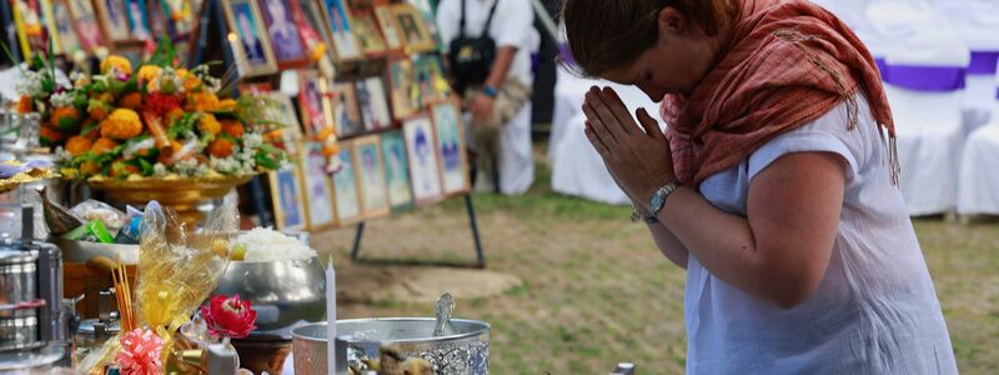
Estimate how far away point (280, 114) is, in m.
5.738
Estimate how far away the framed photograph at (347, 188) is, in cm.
640.2
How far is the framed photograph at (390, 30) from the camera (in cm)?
675.8
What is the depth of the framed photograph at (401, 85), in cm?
694.1
